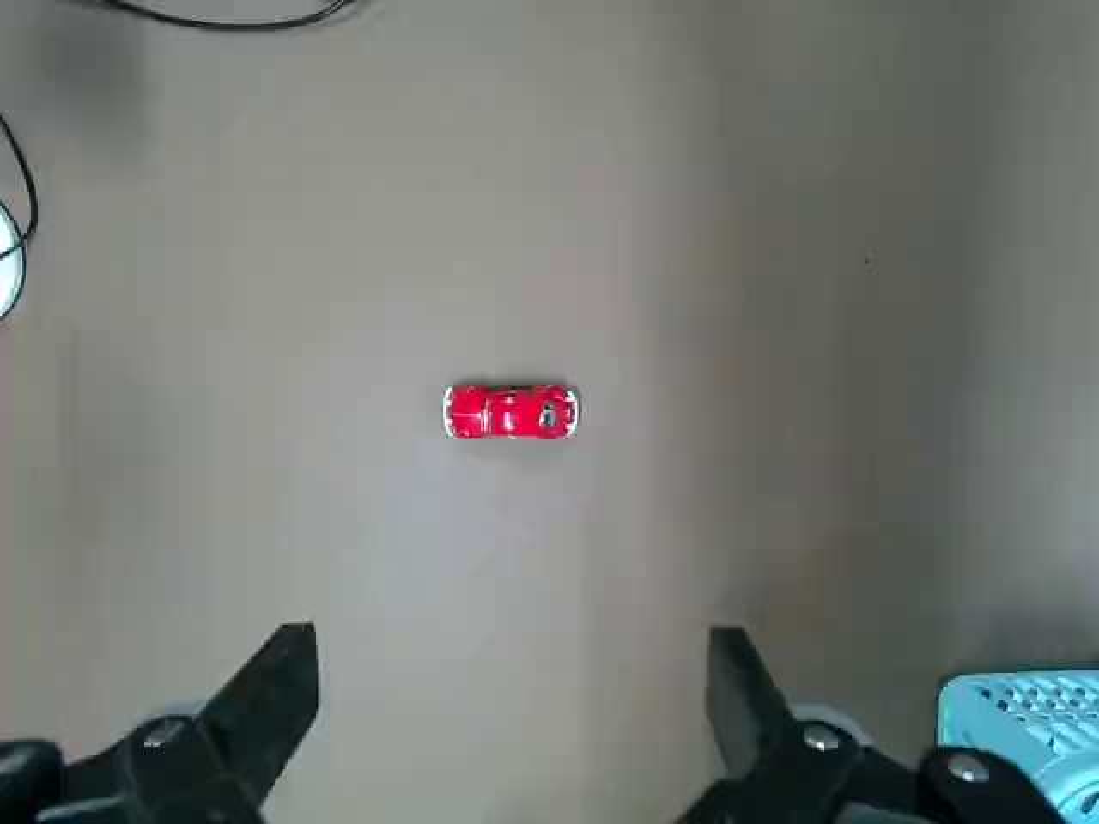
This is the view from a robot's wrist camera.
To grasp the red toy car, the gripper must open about 4.3 centimeters.
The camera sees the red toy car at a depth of 56.9 centimeters.
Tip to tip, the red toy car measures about 11.9 centimeters.
